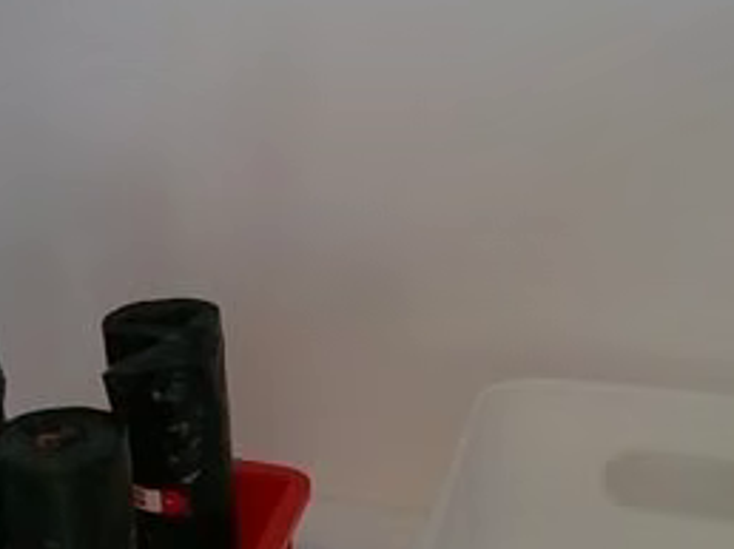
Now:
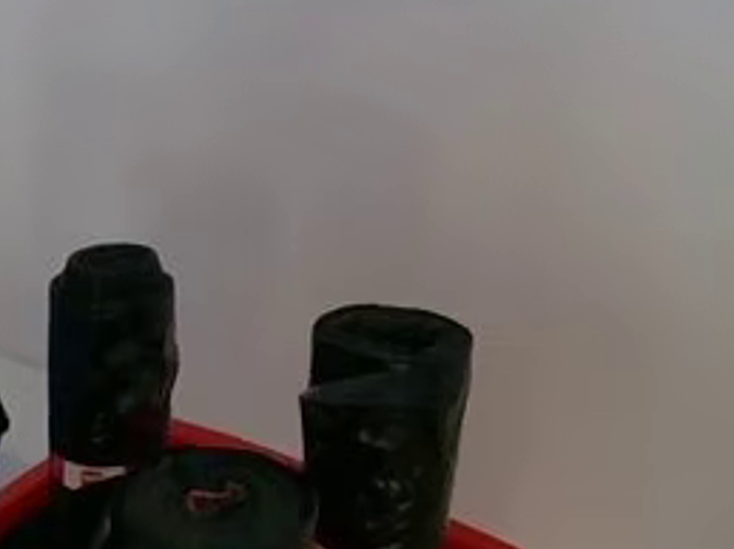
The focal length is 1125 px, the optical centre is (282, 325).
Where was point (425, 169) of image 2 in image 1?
[169, 199]
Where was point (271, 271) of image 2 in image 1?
[63, 306]
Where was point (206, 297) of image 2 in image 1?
[12, 339]
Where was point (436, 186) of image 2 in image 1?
[180, 211]
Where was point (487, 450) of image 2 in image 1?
[265, 412]
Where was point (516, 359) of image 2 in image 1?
[270, 334]
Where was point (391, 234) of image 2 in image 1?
[153, 256]
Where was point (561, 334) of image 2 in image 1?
[299, 307]
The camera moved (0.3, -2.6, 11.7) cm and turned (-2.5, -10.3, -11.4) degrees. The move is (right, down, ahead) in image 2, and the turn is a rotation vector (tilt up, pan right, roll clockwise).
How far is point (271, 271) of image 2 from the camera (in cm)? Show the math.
In image 1: (63, 306)
Lens distortion: small
Without the rotation = (63, 306) rotated by (2.5, 10.3, 11.4) degrees = (279, 235)
Shift in y = 235 − 271 = -36 px
Pixels from centre = 235 − 325 = -90 px
Depth = (focal length × move down − pixels from centre × move ahead) / shift = (1125 × (-2.6) − (-90) × 11.7) / (-36) = (-2925 − (-1053)) / (-36) = -1872 / (-36) = 52.0 cm
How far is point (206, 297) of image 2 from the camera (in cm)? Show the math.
In image 1: (12, 339)
Lens distortion: small
Without the rotation = (12, 339) rotated by (2.5, 10.3, 11.4) degrees = (225, 258)
Shift in y = 258 − 297 = -39 px
Pixels from centre = 258 − 325 = -67 px
Depth = (focal length × move down − pixels from centre × move ahead) / shift = (1125 × (-2.6) − (-67) × 11.7) / (-39) = (-2925 − (-783.9)) / (-39) = -2141.1 / (-39) = 54.9 cm
